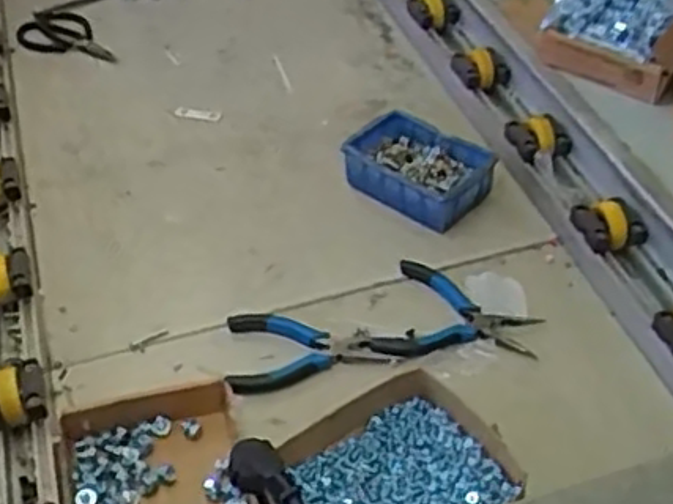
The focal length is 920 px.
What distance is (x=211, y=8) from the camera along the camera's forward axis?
50.34 inches

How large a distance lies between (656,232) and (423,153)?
0.839ft

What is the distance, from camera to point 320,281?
0.885 metres

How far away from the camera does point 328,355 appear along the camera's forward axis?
0.817 metres

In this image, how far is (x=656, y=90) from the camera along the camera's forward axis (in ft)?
3.204

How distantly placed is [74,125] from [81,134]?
2.2 cm

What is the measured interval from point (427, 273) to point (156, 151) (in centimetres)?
36.1

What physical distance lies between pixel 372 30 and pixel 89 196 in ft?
1.507

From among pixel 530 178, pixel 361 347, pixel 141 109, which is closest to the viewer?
pixel 361 347

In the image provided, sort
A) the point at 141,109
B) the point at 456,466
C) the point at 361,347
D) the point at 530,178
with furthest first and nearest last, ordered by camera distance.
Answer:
the point at 141,109
the point at 530,178
the point at 361,347
the point at 456,466

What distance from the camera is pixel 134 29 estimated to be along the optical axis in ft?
4.047

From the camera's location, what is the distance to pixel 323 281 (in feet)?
2.902

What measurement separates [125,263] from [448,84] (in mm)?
445

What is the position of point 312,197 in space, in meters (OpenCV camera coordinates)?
(-0.025, -0.058, 0.979)

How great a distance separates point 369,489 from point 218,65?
656 mm

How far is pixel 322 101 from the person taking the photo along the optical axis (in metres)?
1.101

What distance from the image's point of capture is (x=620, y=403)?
30.63 inches

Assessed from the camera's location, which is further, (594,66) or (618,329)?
(594,66)

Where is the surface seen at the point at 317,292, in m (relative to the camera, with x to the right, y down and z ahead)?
(-0.018, 0.038, 0.872)

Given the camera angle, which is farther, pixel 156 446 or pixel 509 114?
pixel 509 114

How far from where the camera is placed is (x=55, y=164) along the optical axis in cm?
100.9

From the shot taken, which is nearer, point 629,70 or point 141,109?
point 629,70

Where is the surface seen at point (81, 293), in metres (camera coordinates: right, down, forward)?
(-0.247, 0.040, 0.892)
